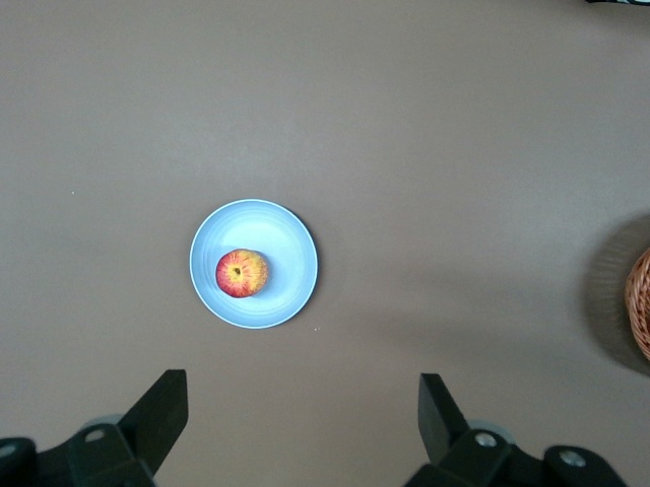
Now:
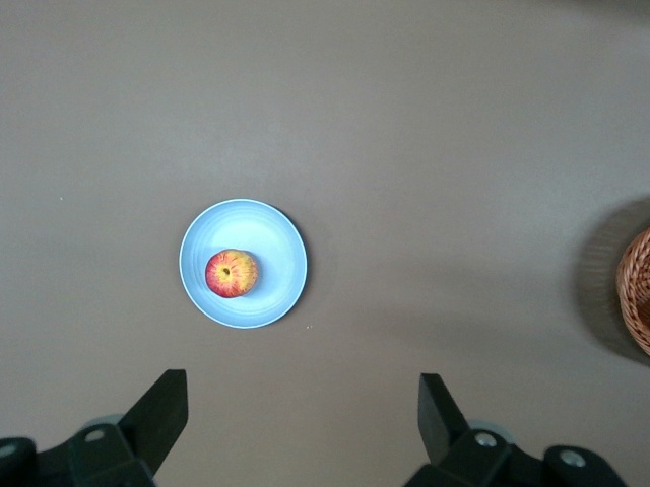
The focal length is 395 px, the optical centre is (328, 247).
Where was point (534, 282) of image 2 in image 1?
[543, 292]
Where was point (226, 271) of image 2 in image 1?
[237, 271]
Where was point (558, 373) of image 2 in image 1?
[564, 383]
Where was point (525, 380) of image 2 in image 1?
[531, 389]
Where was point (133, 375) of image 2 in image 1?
[138, 372]
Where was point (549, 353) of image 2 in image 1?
[556, 363]
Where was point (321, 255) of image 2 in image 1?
[331, 257]
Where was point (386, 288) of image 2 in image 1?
[395, 293]
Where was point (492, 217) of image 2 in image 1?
[503, 226]
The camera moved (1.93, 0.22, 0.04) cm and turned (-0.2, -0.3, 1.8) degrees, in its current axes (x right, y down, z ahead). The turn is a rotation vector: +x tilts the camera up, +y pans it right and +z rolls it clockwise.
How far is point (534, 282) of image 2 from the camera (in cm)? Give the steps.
In image 1: (543, 292)
Lens distortion: small
With the camera's turn undone = (543, 292) rotated by (0.2, 0.3, -1.8) degrees = (547, 284)
Shift in x = 547 − 534 = 13 px
Pixels from centre = 547 − 328 = 219 px
Depth = (focal length × move right − pixels from centre × move ahead) / shift = (395 × 1.93 − 219 × 0.04) / 13 = (762.35 − 8.76) / 13 = 753.59 / 13 = 58.0 cm
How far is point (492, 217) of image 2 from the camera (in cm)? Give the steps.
In image 1: (503, 226)
Lens distortion: small
With the camera's turn undone = (503, 226) rotated by (0.2, 0.3, -1.8) degrees = (505, 219)
Shift in x = 505 − 492 = 13 px
Pixels from centre = 505 − 328 = 177 px
Depth = (focal length × move right − pixels from centre × move ahead) / shift = (395 × 1.93 − 177 × 0.04) / 13 = (762.35 − 7.08) / 13 = 755.27 / 13 = 58.1 cm
